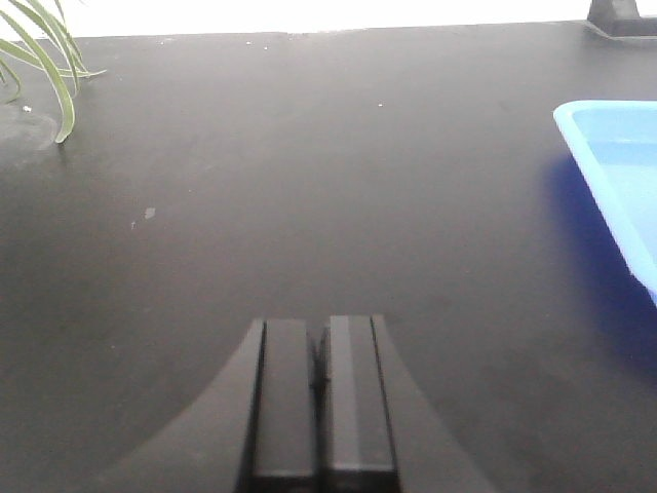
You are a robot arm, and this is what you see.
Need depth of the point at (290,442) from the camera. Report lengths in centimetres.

About 8 centimetres.

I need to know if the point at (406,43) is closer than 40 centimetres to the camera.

No.

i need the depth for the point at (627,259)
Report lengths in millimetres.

About 282 millimetres.

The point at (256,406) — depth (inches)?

About 3 inches.

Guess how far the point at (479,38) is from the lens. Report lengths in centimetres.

About 70 centimetres.

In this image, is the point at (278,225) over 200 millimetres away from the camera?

Yes.

